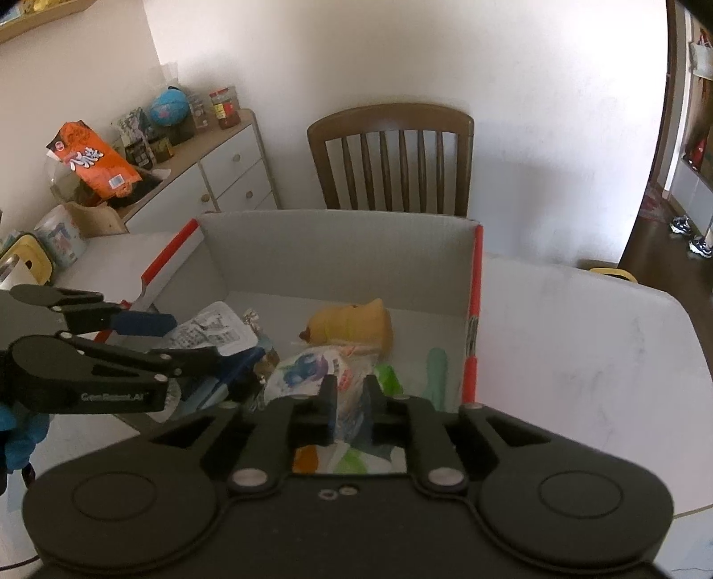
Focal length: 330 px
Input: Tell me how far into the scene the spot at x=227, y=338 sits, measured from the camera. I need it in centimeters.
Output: 22.8 centimetres
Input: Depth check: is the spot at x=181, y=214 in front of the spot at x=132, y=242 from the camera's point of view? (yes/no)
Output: No
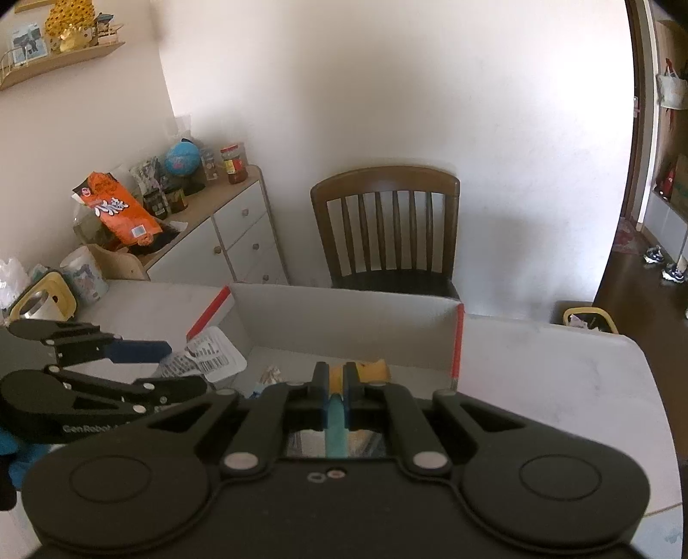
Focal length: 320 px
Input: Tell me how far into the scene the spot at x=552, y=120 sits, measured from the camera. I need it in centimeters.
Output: 66.4 centimetres
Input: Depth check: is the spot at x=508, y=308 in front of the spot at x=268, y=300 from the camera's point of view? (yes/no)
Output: No
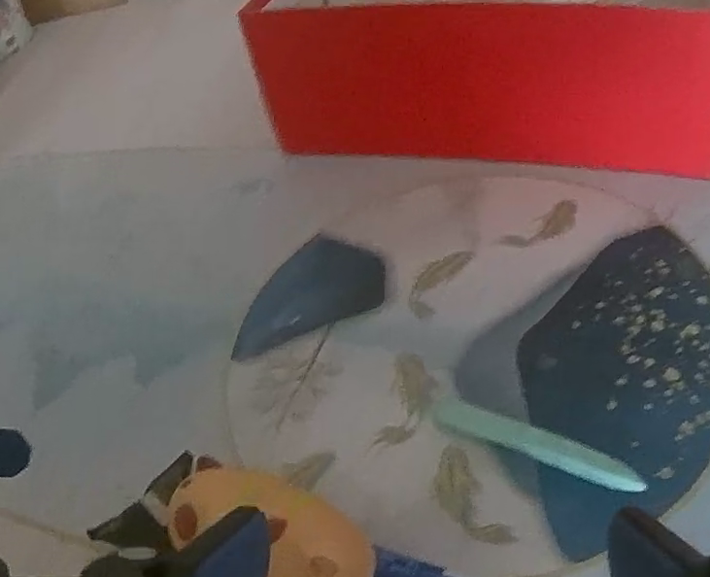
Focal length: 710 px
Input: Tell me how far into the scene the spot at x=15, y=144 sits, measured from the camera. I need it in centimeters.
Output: 61.5 centimetres
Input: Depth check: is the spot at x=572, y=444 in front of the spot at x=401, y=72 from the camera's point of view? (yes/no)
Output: Yes
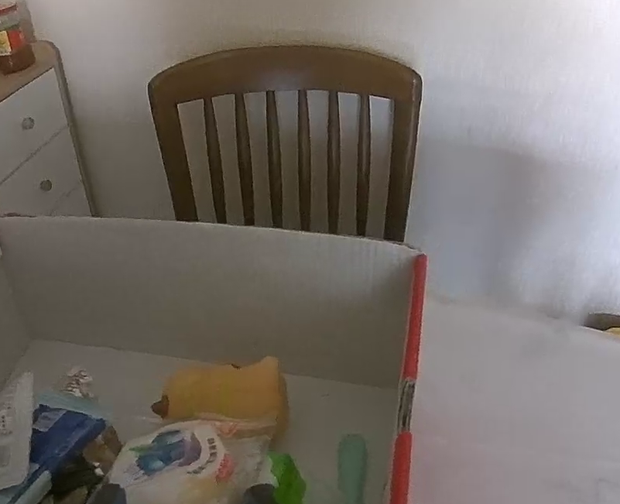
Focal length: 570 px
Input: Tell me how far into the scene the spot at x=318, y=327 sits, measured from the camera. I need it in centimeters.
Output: 34.3 centimetres
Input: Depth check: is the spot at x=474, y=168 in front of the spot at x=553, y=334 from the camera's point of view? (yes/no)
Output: No
